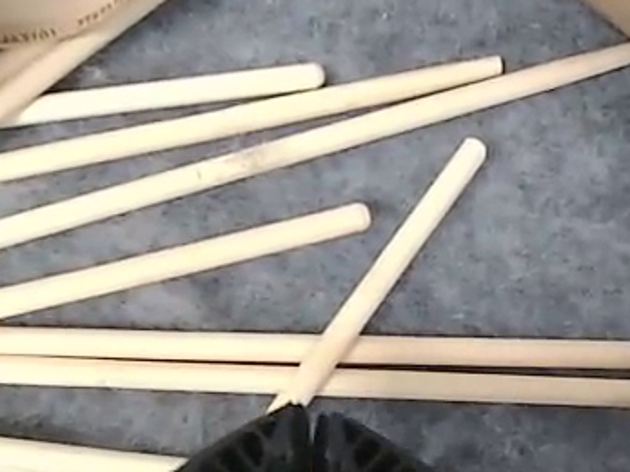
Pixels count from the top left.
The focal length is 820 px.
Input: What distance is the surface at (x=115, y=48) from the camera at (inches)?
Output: About 7 in from the camera.
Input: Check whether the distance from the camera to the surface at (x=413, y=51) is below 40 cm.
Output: Yes
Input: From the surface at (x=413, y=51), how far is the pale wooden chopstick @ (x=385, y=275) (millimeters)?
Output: I'd say 52 mm.
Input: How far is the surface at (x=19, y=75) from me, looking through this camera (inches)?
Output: Close to 7 in.
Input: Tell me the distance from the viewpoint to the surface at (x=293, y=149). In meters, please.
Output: 0.17 m.
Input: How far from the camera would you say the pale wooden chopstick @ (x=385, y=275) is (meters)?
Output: Depth: 0.17 m.
